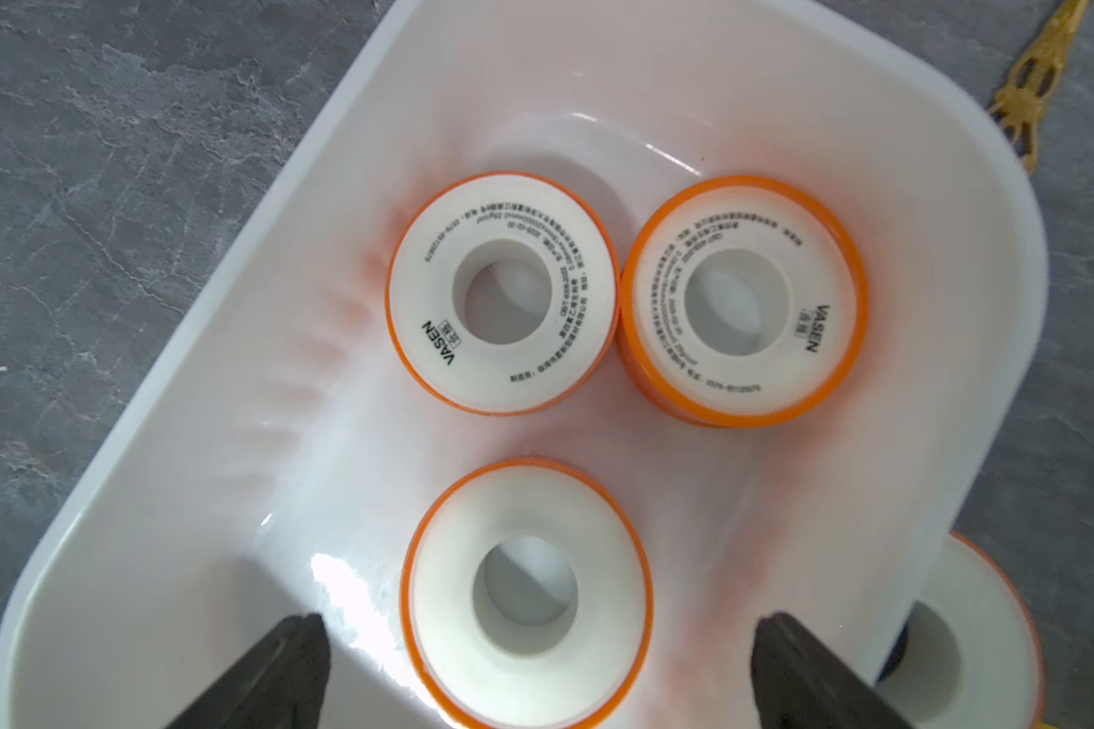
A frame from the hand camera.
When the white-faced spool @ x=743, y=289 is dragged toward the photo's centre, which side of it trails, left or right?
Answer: right
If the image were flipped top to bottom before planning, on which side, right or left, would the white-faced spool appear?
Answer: right
